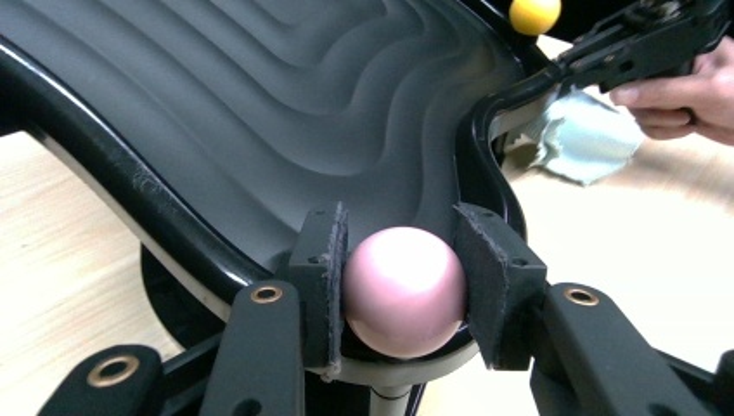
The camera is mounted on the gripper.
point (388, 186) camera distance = 6.8 inches
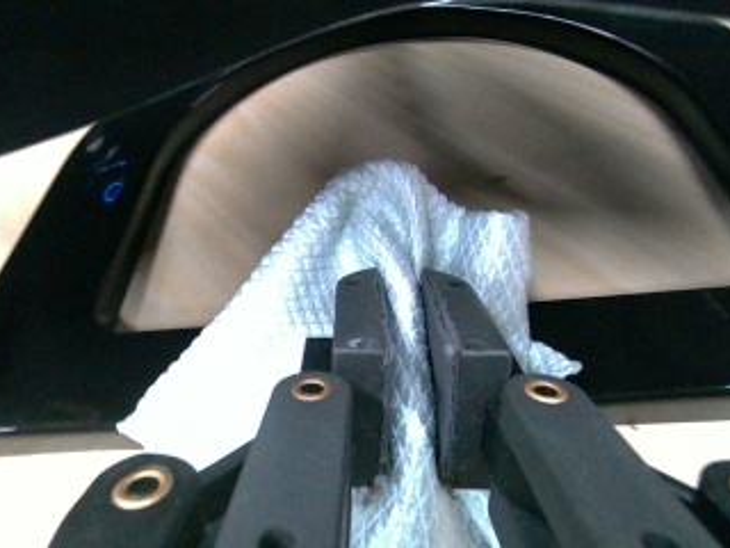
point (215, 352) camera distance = 3.8 inches
